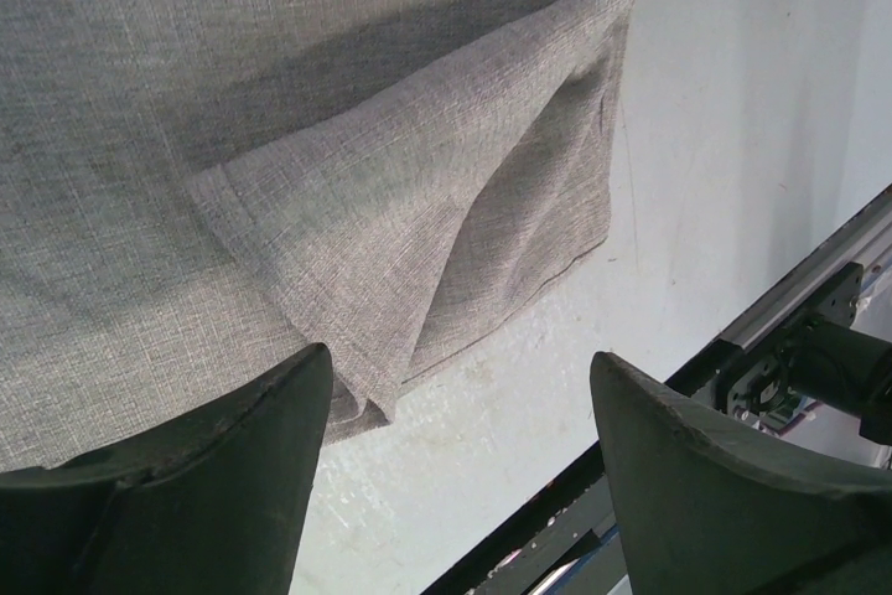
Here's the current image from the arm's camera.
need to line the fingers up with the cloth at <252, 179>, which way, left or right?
Left, I think.
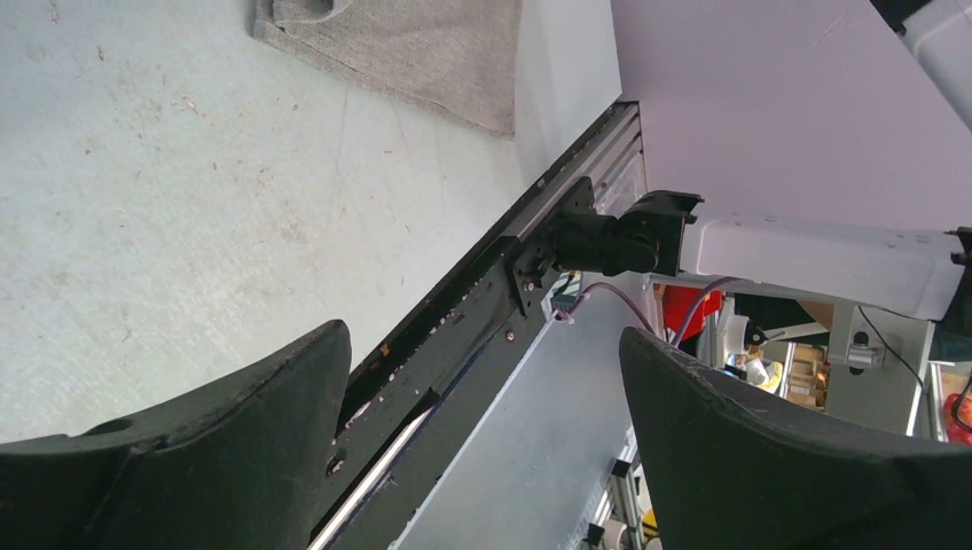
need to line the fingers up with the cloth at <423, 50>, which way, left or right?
Left, I think.
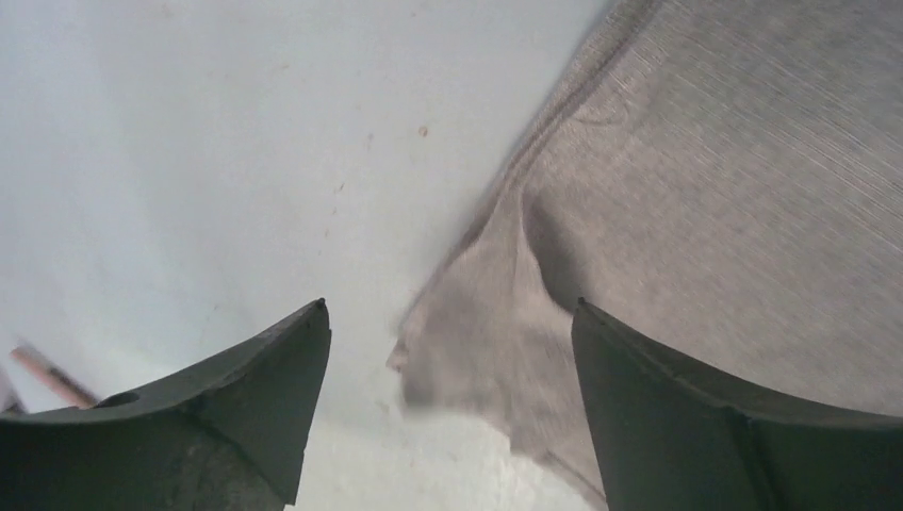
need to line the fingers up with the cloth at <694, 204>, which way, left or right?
Right, I think.
